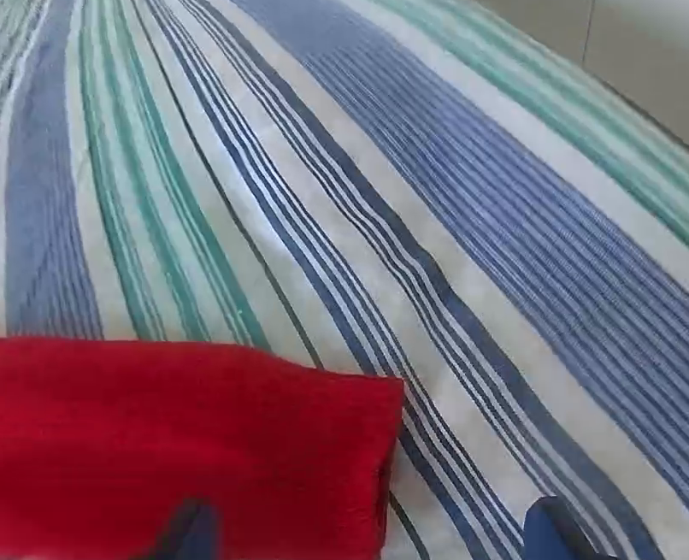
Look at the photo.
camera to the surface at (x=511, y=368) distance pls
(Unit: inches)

Roughly 7 in from the viewpoint.

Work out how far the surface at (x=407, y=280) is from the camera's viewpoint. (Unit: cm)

Estimated at 20 cm.

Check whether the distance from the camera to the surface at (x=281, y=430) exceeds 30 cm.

No.

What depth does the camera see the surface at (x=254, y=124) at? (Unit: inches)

It's 11 in away.

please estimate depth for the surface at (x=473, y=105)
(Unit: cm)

Looks like 23 cm.

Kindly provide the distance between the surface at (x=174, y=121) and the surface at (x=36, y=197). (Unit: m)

roughly 0.10 m

